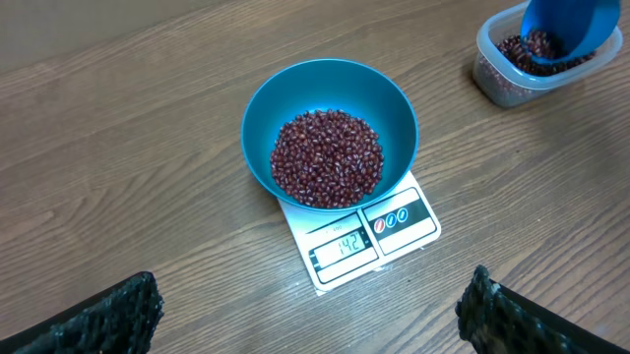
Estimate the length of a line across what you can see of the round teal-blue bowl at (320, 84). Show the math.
Actual size: about 16.7 cm
Edge pixels: (241, 134), (418, 134)
Size in the image = 418 - 241 = 177 px
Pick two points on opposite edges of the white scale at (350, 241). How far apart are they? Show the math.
Actual size: about 15.2 cm
Edge pixels: (299, 248), (424, 194)
Size in the image = sqrt((424 - 299)^2 + (248 - 194)^2) = 136 px
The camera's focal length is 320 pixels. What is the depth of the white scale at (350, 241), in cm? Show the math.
Depth = focal length * actual size / size in the image = 320 * 15.2 / 136 = 35.8 cm
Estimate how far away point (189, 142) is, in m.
0.417
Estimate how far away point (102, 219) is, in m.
0.377
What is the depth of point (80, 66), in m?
0.474
